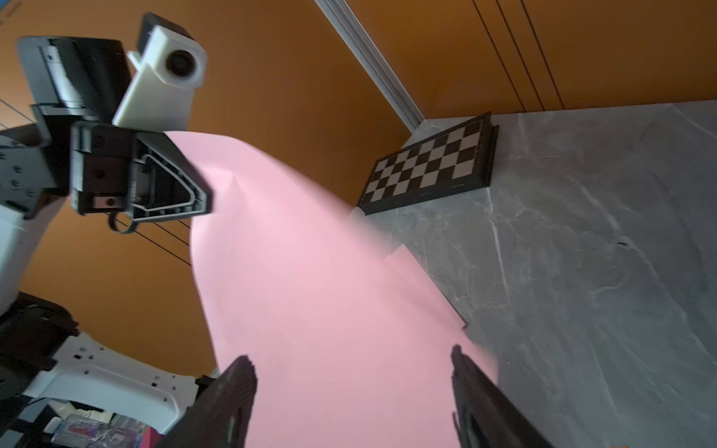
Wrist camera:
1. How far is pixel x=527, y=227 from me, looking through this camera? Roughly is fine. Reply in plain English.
From where the picture was taken, pixel x=527, y=227 is about 0.40 m away.
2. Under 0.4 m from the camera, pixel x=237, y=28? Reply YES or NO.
NO
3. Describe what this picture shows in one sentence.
A robot arm on the left holds up a large pink sheet over a grey marbled surface, with a checkered board lying near an orange-brown panelled wall.
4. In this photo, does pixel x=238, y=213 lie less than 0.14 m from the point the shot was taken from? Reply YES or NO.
NO
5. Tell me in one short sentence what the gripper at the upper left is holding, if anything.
It is holding the edge of a pink sheet.
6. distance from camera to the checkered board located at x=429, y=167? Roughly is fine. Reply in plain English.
The distance from the camera to the checkered board located at x=429, y=167 is 0.58 m.
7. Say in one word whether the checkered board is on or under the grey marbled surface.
On
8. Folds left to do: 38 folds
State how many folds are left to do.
38 folds
